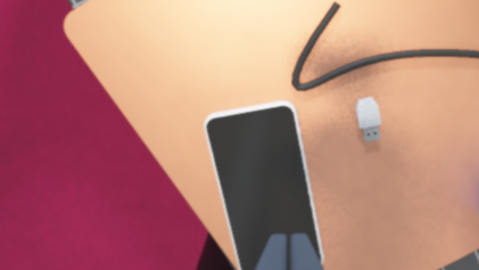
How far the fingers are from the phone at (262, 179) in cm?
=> Looks like 20.9 cm.
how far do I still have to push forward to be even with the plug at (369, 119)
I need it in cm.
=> Approx. 19.4 cm.
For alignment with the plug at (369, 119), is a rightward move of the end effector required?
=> Yes
